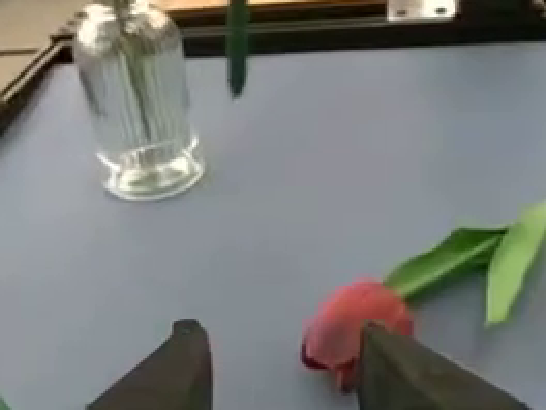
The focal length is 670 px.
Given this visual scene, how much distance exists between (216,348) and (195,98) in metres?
0.26

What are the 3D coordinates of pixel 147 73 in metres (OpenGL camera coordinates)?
(-0.069, 0.072, -0.366)

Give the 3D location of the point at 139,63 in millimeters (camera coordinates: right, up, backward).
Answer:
(-73, 77, -362)

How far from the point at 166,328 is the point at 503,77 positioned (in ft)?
1.00

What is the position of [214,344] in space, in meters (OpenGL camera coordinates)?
(-0.027, -0.062, -0.294)

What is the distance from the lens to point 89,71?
36.6cm

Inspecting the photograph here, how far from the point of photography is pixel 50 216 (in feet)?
1.29

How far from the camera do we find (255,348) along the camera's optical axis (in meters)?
0.29

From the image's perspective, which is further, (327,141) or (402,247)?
(327,141)

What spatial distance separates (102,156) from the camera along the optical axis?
1.316 feet

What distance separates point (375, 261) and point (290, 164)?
0.342 feet

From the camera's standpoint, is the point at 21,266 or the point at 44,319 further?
the point at 21,266

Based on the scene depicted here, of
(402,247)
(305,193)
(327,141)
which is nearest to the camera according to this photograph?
(402,247)

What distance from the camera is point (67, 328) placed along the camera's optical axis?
1.019ft

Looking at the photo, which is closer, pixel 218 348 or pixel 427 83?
pixel 218 348

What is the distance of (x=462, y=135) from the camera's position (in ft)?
1.38

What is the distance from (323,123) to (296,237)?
124 millimetres

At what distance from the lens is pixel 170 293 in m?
0.33

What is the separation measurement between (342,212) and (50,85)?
0.30 metres

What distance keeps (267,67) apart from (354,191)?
191 millimetres

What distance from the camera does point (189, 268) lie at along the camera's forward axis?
0.34 m

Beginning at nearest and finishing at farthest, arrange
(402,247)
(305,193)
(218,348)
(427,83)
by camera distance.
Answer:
(218,348), (402,247), (305,193), (427,83)

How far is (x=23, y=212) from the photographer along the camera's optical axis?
400 millimetres
